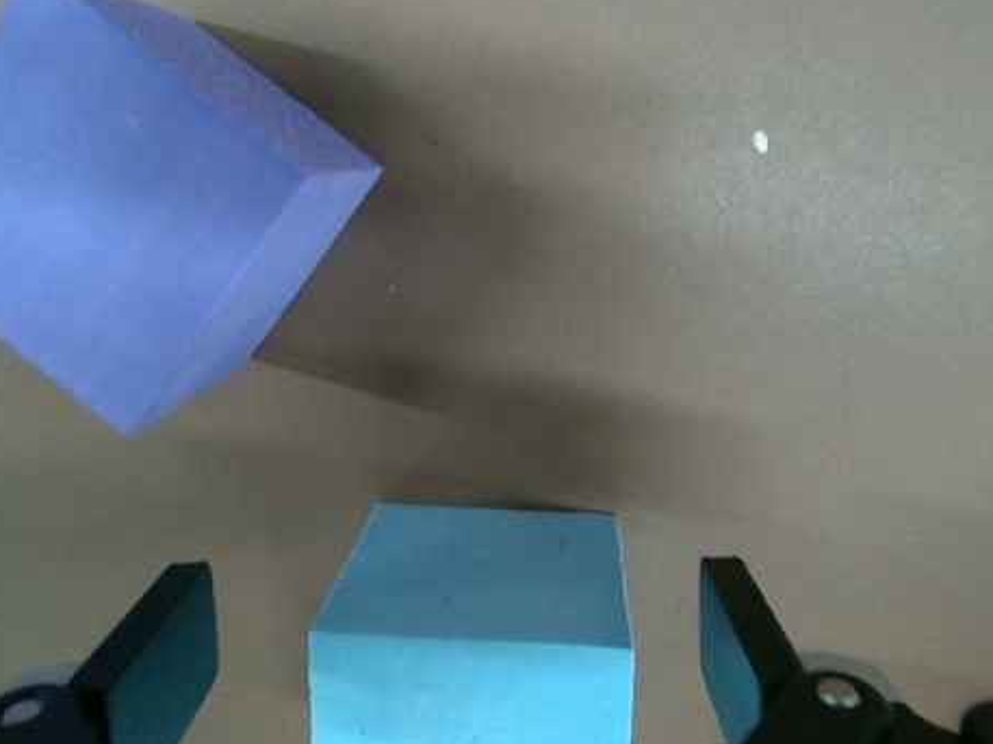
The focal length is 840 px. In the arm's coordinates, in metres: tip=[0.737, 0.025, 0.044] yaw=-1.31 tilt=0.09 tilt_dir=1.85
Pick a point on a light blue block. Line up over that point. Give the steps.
Light blue block: pixel (471, 640)
Going straight down, the gripper lands at: (484, 485)
Gap right in the image: about 0.004 m
Gap up in the image: about -0.009 m
Image right, in the arm's axes = (cos(yaw), sin(yaw)) = (cos(-1.31), sin(-1.31)) = (0.258, -0.966)
Image up, in the arm's axes = (-sin(yaw), cos(yaw)) = (0.966, 0.258)
Move = gap right * image right + gap up * image up = 0.004 * (0.258, -0.966) + (-0.009) * (0.966, 0.258) = (-0.008, -0.006) m
Target = tip + move = (0.737, 0.025) + (-0.008, -0.006) = (0.729, 0.019) m
Distance to move = sqrt((-0.008)^2 + (-0.006)^2) = 0.010 m
Lined up before moving (within 0.02 m)? 0.010 < 0.02, so yes
